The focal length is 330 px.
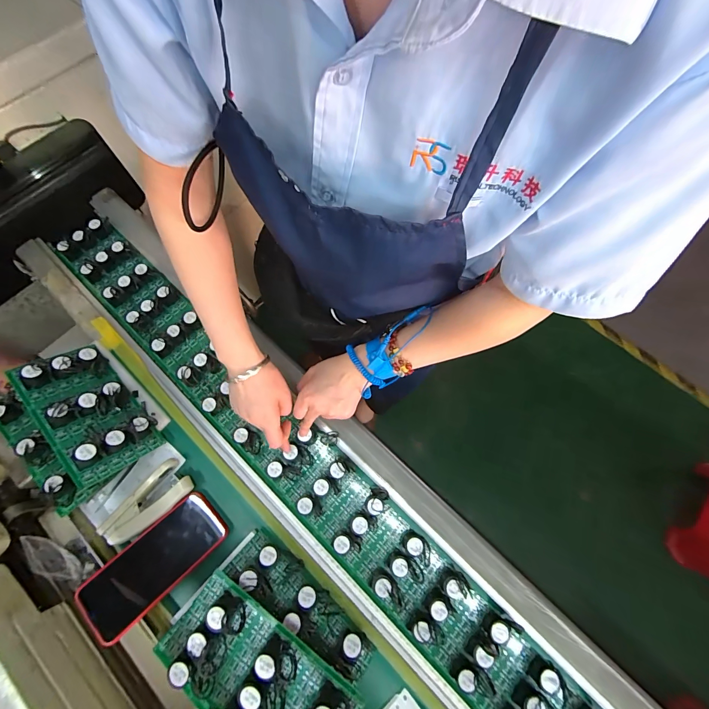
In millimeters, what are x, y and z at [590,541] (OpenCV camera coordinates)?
(733, 580, 1036)

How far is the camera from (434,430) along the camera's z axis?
1405 mm

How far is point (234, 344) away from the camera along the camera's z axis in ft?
1.252

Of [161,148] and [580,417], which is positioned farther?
[580,417]

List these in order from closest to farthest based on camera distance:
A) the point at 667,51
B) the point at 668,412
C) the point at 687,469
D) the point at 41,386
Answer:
the point at 667,51
the point at 41,386
the point at 687,469
the point at 668,412

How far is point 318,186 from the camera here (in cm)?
25.2

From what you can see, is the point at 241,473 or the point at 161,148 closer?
the point at 161,148

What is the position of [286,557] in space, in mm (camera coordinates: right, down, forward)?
(-88, 264, 434)

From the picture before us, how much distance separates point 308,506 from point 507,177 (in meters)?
0.426

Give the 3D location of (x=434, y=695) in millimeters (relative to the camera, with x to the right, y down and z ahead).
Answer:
(94, 402, 394)

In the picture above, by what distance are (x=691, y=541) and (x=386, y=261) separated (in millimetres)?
1502

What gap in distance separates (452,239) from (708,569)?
4.781 ft

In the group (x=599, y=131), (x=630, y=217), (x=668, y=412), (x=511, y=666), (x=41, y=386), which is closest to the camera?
(x=599, y=131)

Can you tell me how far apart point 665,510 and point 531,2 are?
1.488 meters

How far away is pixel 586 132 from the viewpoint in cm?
16.2

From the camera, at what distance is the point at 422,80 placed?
0.169 meters

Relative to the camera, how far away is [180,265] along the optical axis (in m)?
0.360

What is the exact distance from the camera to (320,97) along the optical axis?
7.58 inches

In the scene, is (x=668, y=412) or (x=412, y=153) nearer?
(x=412, y=153)

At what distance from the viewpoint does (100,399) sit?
0.452 meters

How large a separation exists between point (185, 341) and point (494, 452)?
44.40 inches

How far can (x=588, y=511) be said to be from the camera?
3.519 ft

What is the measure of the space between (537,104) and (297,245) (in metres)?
0.180
